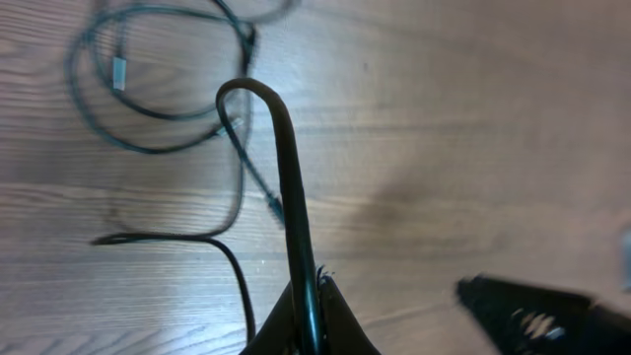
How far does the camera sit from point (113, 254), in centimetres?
33.2 cm, roughly.
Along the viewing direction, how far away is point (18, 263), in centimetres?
30.5 cm or so.
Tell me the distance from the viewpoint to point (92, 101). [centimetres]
The camera is 30.1 cm from point (92, 101).
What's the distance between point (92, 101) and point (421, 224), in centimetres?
Straight line: 42.4 cm.
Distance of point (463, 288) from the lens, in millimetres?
I'd say 245 mm.
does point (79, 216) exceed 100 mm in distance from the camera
yep
